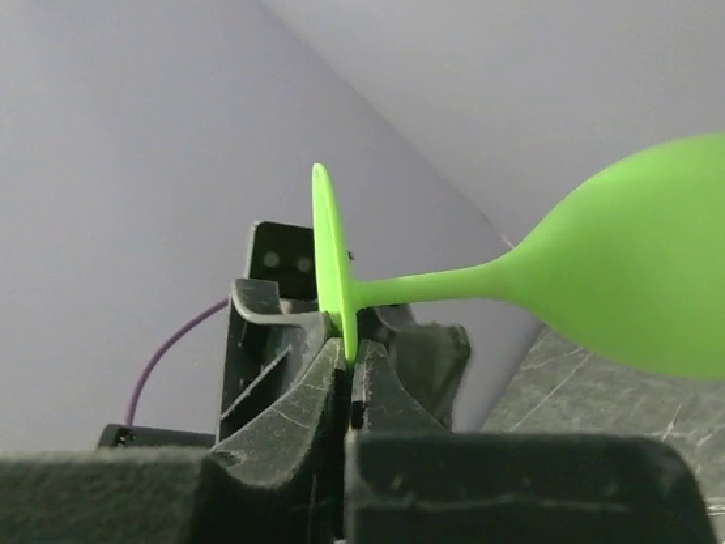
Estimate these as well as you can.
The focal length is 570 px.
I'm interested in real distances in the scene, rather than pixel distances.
The Euclidean distance from the point at <89, 120> to the point at <439, 7> measures 0.413 m.
The straight-line distance between the point at <239, 33> and the point at <276, 124> is 0.119 m.
Relative to the camera, the point at <276, 124> sits at a depth of 0.748 m.
In the real scene, the point at <591, 205> and the point at <280, 241> are separated by 0.178 m, point to point.
